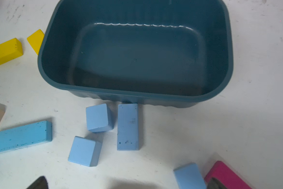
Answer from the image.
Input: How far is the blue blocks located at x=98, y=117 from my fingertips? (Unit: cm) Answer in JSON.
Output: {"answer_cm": 13.4}
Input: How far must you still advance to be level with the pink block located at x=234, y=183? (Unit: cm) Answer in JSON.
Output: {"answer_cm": 6.5}
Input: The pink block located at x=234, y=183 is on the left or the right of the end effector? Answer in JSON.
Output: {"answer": "right"}
